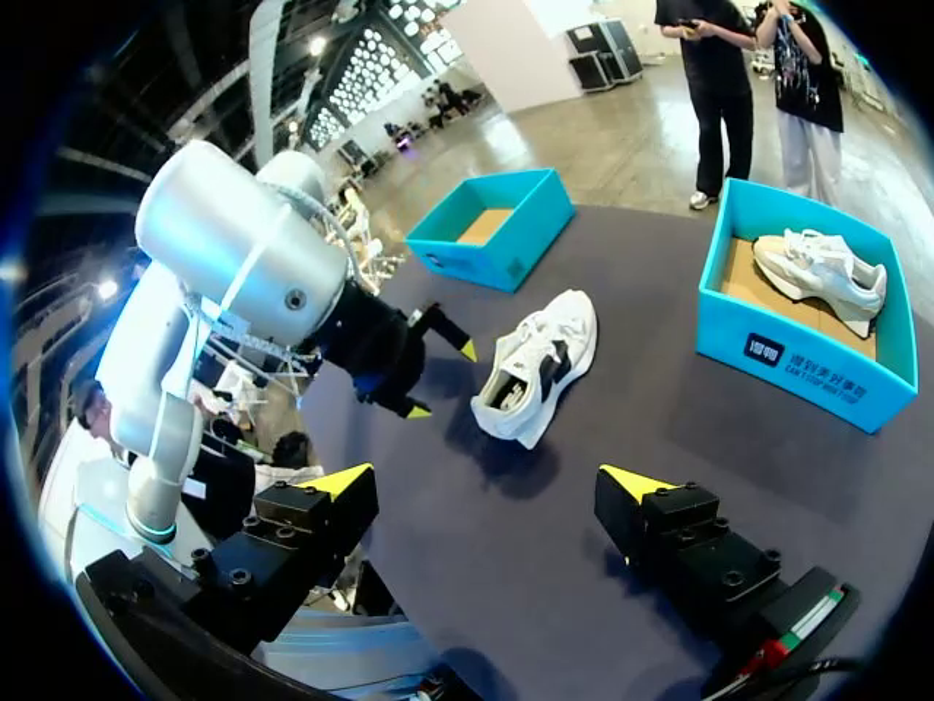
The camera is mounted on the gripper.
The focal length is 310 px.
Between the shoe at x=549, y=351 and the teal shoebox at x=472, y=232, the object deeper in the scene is the teal shoebox.
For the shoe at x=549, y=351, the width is 12.9 cm.
